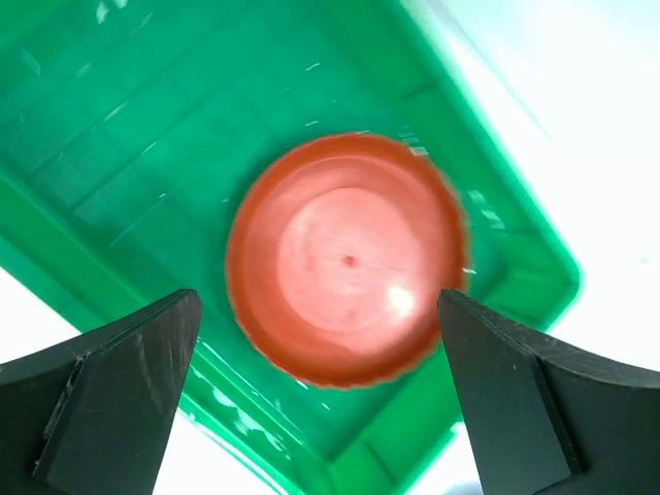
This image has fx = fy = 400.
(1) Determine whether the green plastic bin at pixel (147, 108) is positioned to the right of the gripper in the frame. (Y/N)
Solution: N
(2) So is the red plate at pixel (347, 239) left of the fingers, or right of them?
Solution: Right
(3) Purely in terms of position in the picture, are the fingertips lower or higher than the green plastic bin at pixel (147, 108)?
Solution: Lower
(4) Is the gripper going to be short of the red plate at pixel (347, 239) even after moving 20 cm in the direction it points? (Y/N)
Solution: N
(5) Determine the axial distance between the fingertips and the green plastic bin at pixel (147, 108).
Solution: 5.7 in
